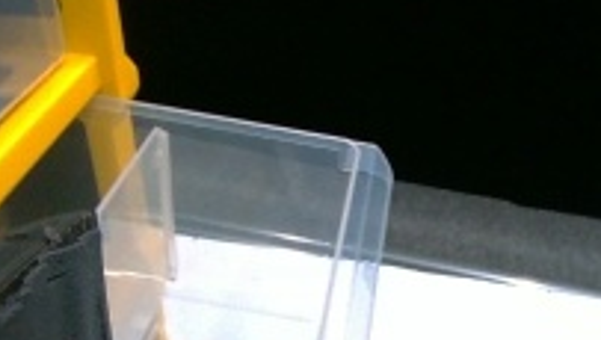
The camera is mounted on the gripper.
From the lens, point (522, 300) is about 0.423 meters away.
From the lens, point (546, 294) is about 0.426 meters away.
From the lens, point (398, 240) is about 1.284 meters away.
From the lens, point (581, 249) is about 1.282 meters away.
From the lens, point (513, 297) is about 0.424 meters away.
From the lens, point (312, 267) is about 0.241 meters away.
